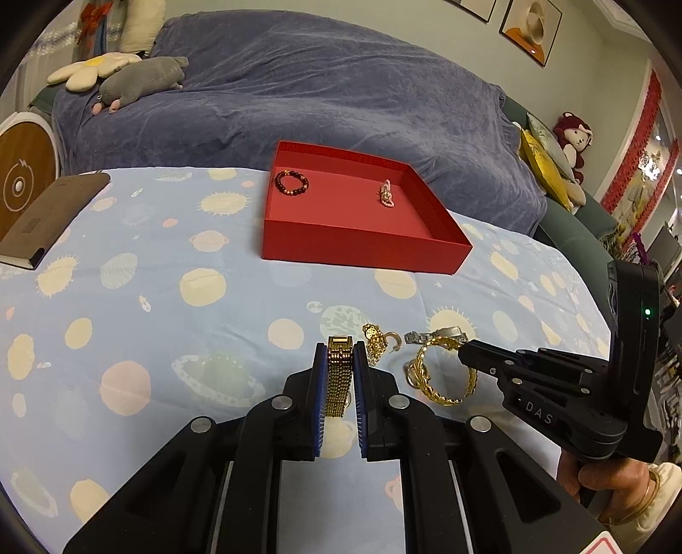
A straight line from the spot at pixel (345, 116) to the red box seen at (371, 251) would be 0.75 m long.
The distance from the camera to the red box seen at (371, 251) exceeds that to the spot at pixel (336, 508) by 0.15 m.
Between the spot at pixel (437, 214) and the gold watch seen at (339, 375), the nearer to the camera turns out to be the gold watch seen at (339, 375).
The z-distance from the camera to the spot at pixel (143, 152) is 0.60 m.
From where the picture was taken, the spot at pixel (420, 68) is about 0.97 m away.
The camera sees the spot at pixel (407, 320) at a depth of 0.25 m.
